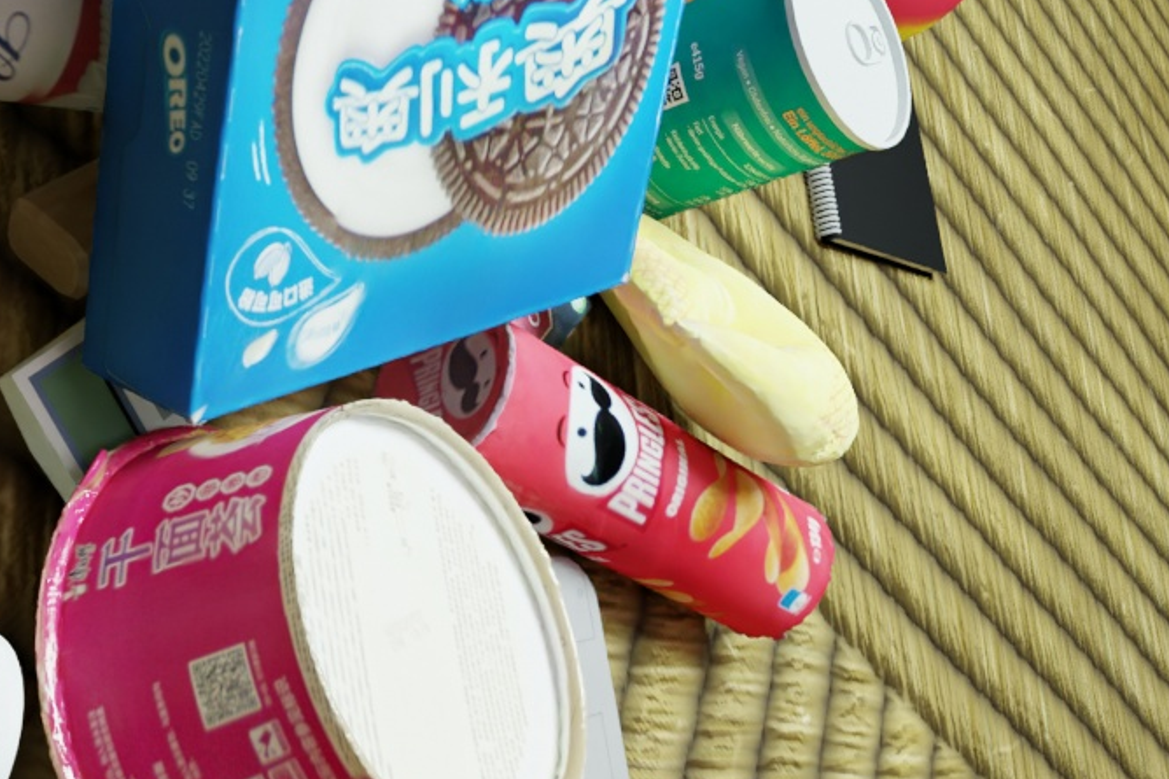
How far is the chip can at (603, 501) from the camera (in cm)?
67.4
